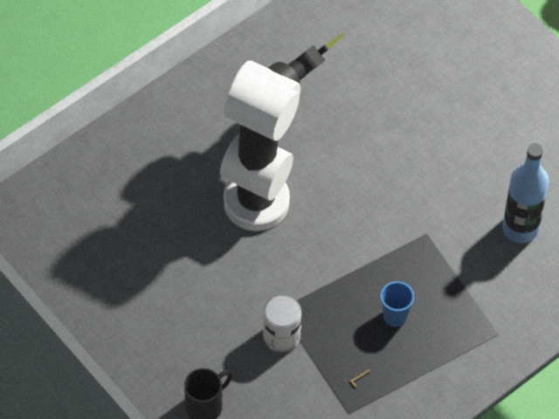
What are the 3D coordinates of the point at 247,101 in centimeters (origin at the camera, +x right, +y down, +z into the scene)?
(-6.1, -20.8, 485.5)

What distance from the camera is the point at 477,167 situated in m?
5.244

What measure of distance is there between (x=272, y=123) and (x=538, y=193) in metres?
0.562

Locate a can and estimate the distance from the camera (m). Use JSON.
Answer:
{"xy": [282, 323], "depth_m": 4.925}

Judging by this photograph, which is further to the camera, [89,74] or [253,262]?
[89,74]

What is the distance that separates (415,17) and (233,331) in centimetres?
85.9

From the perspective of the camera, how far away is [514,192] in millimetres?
5007

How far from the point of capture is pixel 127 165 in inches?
206.18

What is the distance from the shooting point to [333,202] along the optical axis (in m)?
5.197

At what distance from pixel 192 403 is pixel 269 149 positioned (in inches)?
20.61

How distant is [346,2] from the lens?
5.453 metres

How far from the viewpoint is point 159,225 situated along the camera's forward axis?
5.164 m

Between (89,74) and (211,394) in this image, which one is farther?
(89,74)

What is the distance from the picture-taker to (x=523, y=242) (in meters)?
5.150

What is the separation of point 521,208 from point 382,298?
0.336 metres

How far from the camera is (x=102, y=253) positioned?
5.129 m

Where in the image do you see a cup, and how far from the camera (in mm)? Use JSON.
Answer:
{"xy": [396, 303], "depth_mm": 5056}

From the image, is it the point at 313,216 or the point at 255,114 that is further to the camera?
the point at 313,216

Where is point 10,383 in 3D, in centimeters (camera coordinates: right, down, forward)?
(-52.8, 34.3, 495.5)
